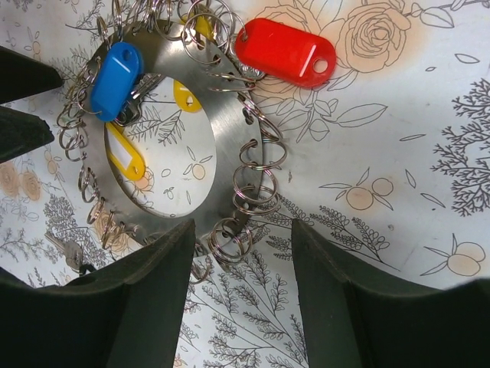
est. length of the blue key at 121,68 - 5 centimeters
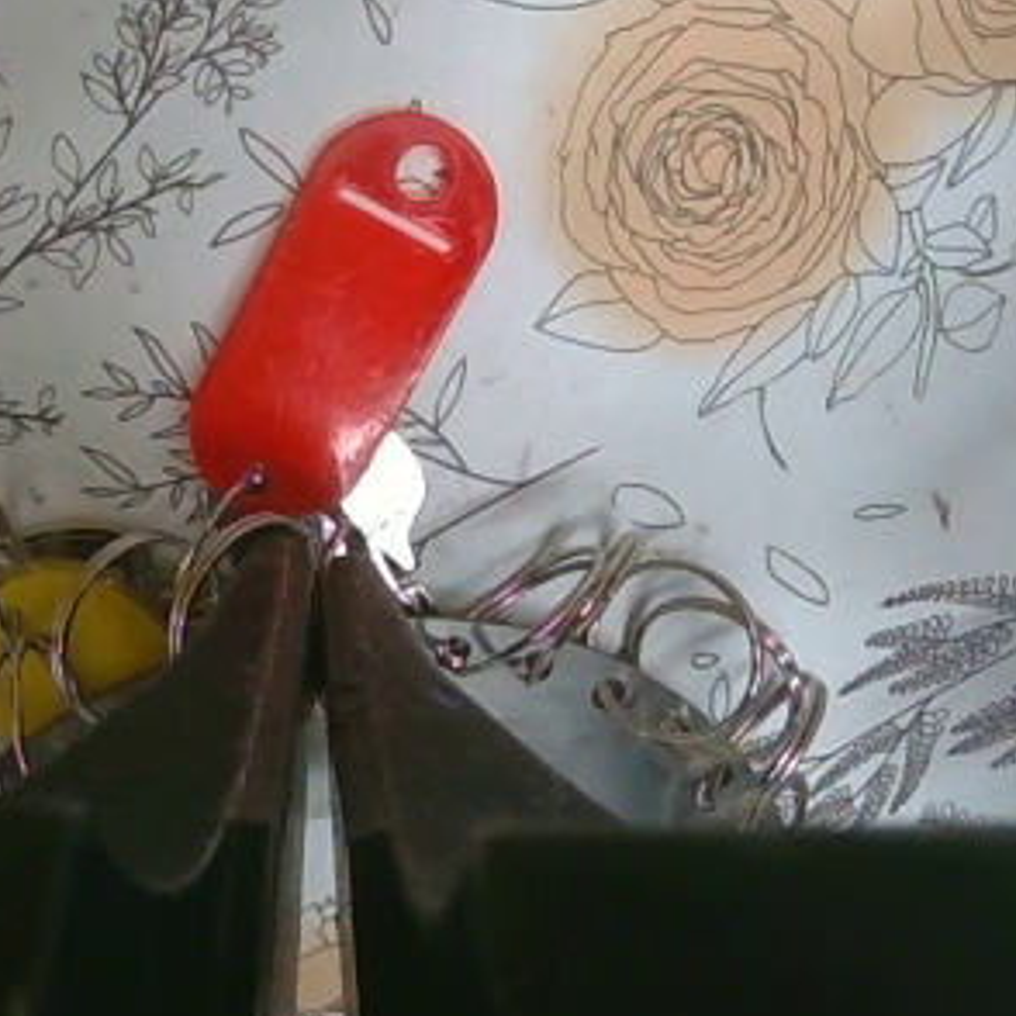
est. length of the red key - 5 centimeters
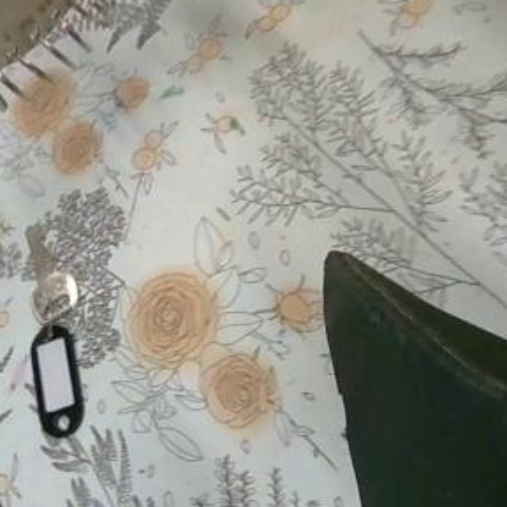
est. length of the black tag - 5 centimeters
